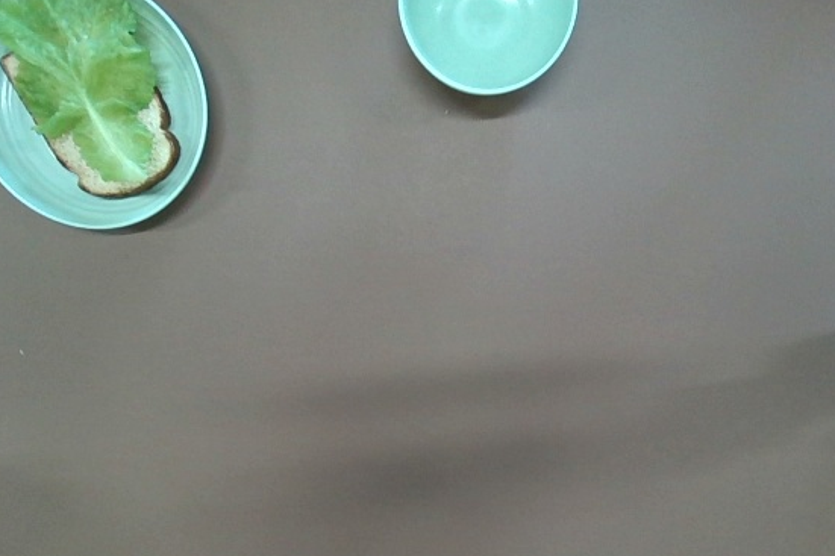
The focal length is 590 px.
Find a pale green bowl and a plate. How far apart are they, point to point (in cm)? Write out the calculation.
Pale green bowl: pixel (487, 46), depth ≈ 48.6 cm
Plate: pixel (12, 149), depth ≈ 50.2 cm
Difference across the image ≈ 41.5 cm
Depth difference = 50.2 − 48.6 = 1.6 cm
Straight-line distance = √(difference across the image² + depth difference²) = √(41.5² + 1.6²) = 41.5 cm
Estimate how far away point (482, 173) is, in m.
0.515
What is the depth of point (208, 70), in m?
0.500
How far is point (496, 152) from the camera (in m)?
0.512
